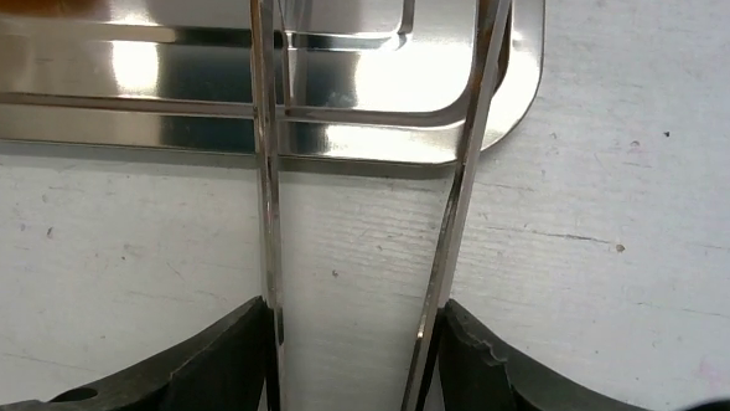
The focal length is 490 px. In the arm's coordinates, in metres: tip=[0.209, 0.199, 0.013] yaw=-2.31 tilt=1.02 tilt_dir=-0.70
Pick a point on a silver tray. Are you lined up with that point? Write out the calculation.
Silver tray: at (127, 52)
Where the gripper would land if it went straight down: (354, 312)
Gap right in the picture ≈ -0.078 m
Gap up in the picture ≈ 0.087 m
Picture right, in the arm's axes = (cos(yaw), sin(yaw)) = (cos(-2.31), sin(-2.31)) = (-0.674, -0.739)
Picture up, in the arm's axes = (-sin(yaw), cos(yaw)) = (0.739, -0.674)
Move = gap right * picture right + gap up * picture up = -0.078 * (-0.674, -0.739) + 0.087 * (0.739, -0.674) = (0.117, -0.001) m
Target = tip + move = (0.209, 0.199) + (0.117, -0.001) = (0.326, 0.198) m
Distance to move = sqrt(0.117^2 + (-0.001)^2) = 0.117 m
Lined up (within 0.02 m)? 0.117 >= 0.02, so no
